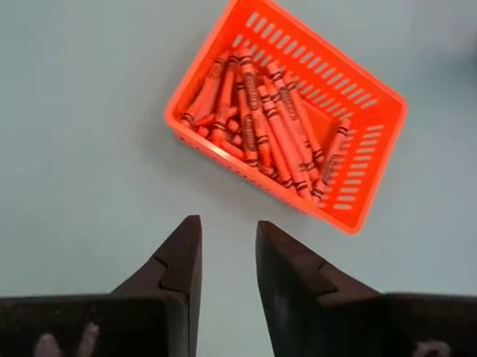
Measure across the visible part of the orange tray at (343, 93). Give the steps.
Real size ≈ 14.8 cm
Edges: (198, 54), (385, 166)
Size in the image = √((385 - 198)² + (166 - 54)²) = 218 px
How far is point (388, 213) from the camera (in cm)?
28.7
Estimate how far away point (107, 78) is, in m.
0.239
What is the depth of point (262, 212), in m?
0.258
